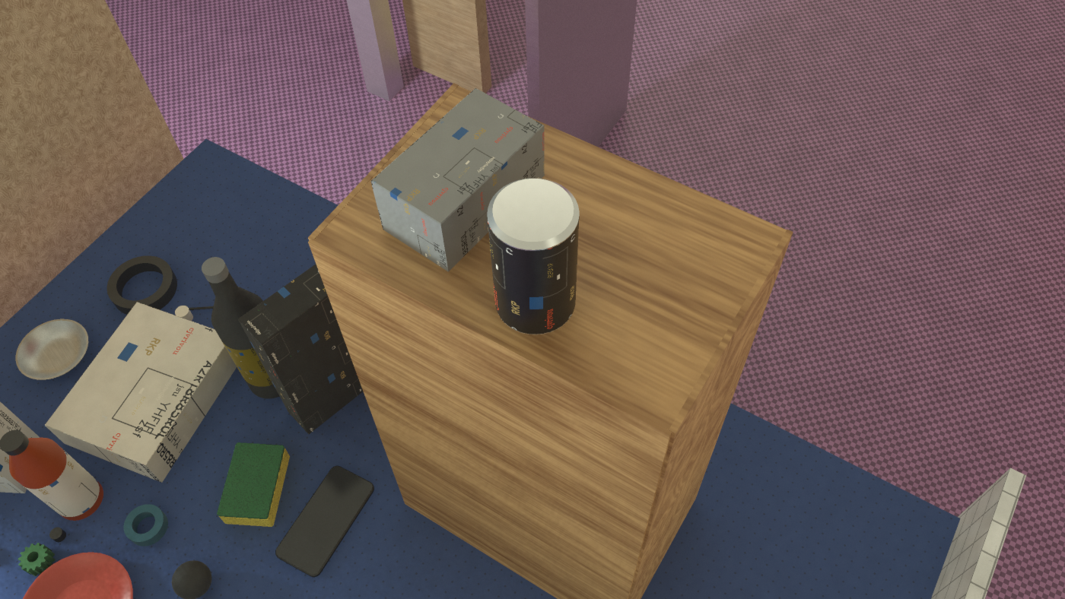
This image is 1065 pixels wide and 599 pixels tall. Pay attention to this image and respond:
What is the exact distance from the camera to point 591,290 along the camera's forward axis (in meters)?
0.752

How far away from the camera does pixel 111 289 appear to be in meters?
1.497

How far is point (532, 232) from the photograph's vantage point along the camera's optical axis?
633 millimetres

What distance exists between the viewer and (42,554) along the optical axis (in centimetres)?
125.3

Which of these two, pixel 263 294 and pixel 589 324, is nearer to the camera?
pixel 589 324

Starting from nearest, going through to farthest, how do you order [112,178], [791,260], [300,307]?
1. [300,307]
2. [112,178]
3. [791,260]

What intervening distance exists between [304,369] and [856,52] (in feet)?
8.069

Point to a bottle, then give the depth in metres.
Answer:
[52,475], 1.198 metres

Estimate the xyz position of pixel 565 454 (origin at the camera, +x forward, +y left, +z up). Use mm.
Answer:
(824, -30, -142)

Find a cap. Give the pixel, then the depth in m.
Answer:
(58, 534), 1.278 m

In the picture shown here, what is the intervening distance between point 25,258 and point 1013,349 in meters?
2.334

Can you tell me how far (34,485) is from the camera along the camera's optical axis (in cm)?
119.3

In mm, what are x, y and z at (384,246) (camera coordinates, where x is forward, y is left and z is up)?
(781, 128, 46)

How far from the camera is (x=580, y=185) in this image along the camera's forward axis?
815 mm

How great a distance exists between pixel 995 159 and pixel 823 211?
59.4 cm

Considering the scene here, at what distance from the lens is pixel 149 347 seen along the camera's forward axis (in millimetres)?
1385

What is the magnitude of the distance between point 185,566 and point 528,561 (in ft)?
1.521

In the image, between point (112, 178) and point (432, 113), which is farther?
point (112, 178)

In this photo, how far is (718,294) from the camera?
0.748 m
